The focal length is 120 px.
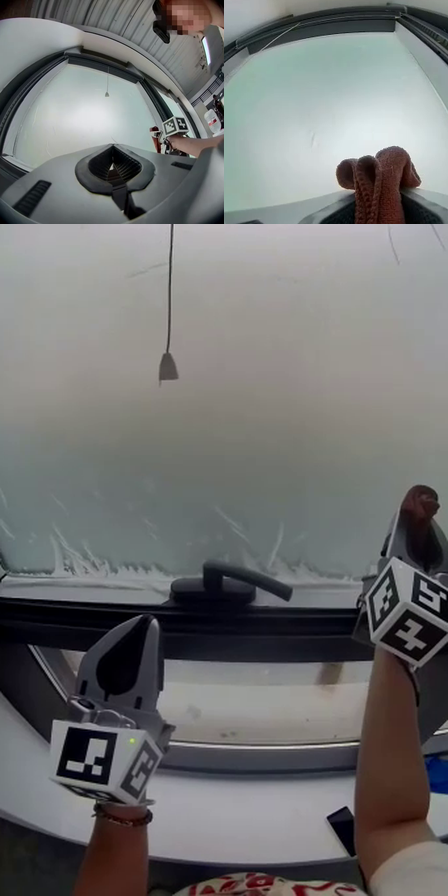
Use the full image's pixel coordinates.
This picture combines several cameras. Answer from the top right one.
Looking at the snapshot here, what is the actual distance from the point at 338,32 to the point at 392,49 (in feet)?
0.998

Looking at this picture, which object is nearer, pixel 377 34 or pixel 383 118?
pixel 383 118

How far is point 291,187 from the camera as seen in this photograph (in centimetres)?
13.5

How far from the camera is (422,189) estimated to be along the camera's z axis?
9.0 cm

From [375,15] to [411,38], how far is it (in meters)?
0.239

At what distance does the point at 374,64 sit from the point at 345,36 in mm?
312

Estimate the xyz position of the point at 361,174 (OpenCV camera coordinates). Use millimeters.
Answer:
(15, 44, 80)

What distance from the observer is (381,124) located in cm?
15.9

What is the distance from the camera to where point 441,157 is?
0.338 ft

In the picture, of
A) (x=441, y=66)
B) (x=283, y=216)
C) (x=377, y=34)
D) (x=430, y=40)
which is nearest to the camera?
(x=283, y=216)

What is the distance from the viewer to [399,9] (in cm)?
39.2

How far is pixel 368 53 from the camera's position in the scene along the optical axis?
1.098 ft

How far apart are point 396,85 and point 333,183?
18.8cm

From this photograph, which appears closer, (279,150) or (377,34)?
(279,150)

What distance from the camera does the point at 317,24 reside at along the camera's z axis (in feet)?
1.694

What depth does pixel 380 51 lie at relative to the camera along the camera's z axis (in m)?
0.338

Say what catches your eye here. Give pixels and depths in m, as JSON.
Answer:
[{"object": "cloth", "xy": [378, 181], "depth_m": 0.072}]

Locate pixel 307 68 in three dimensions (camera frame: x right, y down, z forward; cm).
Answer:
(-7.7, -11.1, 33.5)
